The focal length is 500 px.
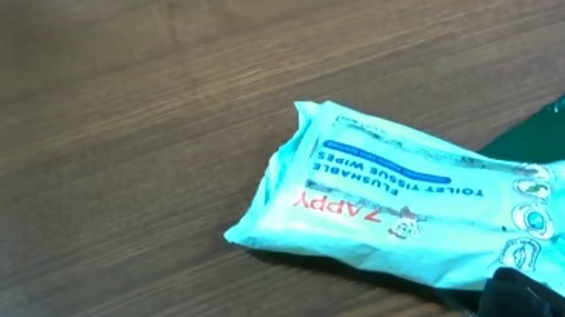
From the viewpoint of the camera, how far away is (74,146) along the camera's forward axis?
0.821 feet

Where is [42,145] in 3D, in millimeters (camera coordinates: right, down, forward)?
(-127, -7, 252)

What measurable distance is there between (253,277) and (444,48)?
6.62 inches

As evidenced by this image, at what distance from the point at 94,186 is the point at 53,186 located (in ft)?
0.071

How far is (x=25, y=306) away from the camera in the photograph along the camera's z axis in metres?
0.202

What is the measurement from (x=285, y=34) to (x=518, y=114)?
130 mm

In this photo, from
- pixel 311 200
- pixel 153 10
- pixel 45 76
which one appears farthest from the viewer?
pixel 153 10

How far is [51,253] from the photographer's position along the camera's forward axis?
0.707ft

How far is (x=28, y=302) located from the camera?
0.664 ft

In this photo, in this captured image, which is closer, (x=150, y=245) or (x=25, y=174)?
(x=150, y=245)

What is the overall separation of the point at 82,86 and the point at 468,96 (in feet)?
0.689

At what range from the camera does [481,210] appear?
0.184m

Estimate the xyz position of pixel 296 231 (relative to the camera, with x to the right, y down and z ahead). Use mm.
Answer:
(4, 27, 190)

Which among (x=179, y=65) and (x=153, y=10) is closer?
(x=179, y=65)

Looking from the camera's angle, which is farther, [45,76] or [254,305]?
[45,76]

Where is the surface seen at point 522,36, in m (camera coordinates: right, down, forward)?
(0.133, -0.069, 0.288)

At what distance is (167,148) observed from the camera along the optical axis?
0.248 m

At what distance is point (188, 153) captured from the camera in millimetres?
246

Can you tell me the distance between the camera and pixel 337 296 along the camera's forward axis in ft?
0.668

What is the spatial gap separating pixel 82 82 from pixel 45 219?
0.089 metres

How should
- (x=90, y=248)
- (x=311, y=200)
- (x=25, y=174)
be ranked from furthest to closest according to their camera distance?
(x=25, y=174) → (x=90, y=248) → (x=311, y=200)

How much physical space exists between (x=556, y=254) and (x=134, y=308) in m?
0.154

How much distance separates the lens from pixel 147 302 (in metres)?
0.203
